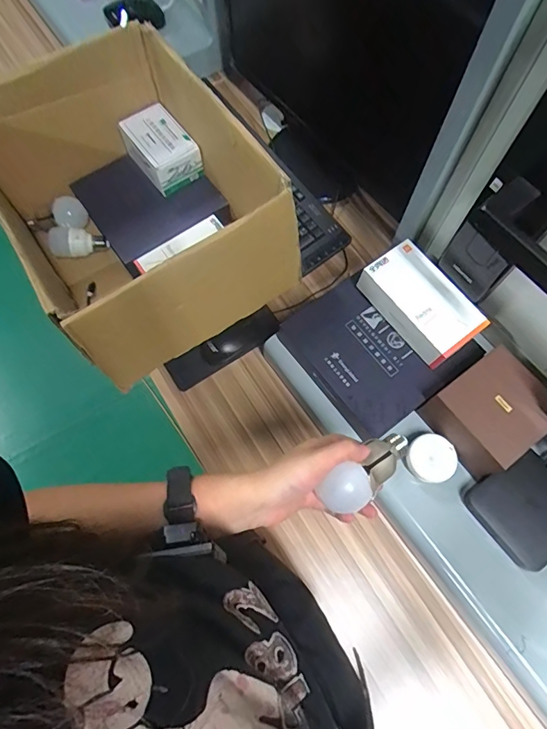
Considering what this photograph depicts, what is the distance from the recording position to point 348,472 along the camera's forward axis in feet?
1.343

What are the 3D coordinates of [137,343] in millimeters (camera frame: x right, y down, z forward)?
(-172, -27, 550)

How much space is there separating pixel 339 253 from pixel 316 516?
0.437 m

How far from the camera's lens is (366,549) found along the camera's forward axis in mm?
607

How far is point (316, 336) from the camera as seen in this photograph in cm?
60.8

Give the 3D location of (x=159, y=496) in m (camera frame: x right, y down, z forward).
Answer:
(-0.100, 0.115, 0.382)

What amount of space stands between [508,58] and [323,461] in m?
0.389

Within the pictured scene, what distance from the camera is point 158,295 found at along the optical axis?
0.507 m

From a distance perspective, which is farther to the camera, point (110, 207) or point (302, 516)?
point (110, 207)

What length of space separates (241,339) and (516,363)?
39.4cm

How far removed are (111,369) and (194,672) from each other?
0.426m

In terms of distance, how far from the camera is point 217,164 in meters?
0.670

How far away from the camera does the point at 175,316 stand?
1.801 ft

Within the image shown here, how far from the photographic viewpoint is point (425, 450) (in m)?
0.564

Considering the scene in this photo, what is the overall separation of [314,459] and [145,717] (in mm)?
245

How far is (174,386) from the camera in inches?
27.02

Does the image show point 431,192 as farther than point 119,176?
No

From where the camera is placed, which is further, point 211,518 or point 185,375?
point 185,375

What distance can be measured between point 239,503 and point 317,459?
0.262ft

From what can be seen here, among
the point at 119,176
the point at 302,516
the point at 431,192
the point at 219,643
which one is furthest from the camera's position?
the point at 119,176

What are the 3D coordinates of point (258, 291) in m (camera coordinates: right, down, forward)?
(-0.021, -0.100, 0.603)

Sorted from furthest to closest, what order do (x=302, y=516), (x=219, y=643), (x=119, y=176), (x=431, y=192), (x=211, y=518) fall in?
(x=119, y=176) → (x=302, y=516) → (x=431, y=192) → (x=211, y=518) → (x=219, y=643)

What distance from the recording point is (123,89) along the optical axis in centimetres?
78.2
